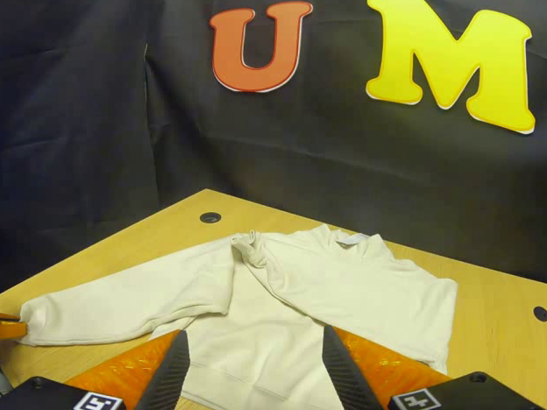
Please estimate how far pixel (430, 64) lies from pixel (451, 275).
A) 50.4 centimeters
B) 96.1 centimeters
A
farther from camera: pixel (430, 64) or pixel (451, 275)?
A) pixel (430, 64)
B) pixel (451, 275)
B
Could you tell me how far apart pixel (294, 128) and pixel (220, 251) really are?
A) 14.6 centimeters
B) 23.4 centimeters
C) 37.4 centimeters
C
